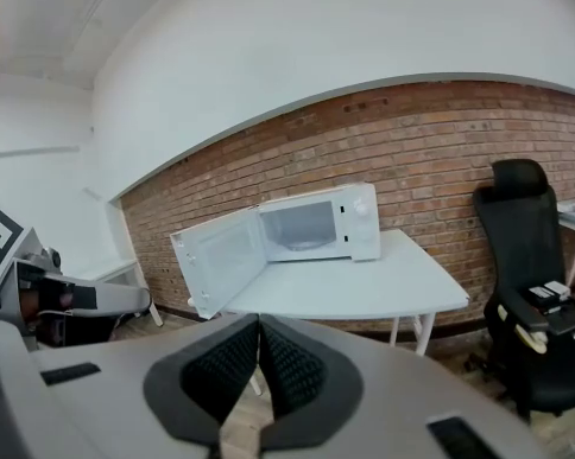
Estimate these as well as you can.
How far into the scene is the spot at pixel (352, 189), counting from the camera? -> Maybe 21.8 inches.
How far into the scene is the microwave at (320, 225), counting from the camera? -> Maybe 33.7 inches.
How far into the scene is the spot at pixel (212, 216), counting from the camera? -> Maybe 46.2 inches.
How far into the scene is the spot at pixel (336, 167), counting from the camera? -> Maybe 34.5 inches.
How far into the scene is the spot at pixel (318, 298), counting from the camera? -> Maybe 18.6 inches.
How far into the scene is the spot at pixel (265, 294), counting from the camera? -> Maybe 20.8 inches.
